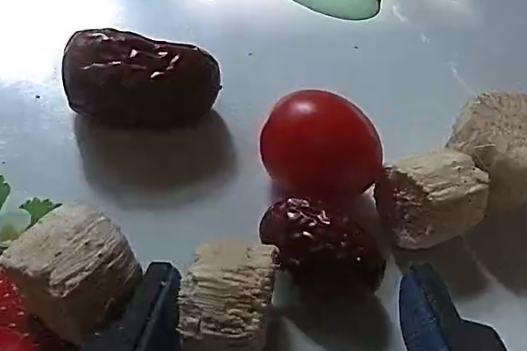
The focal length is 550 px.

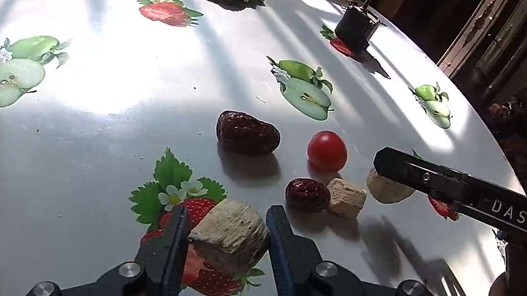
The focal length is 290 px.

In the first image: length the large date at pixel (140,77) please roughly 4.3 centimetres
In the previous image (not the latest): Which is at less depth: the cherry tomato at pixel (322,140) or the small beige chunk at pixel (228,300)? the small beige chunk
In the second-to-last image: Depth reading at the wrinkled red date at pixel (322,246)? roughly 12.4 centimetres
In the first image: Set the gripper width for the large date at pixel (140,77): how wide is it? roughly 2.6 centimetres
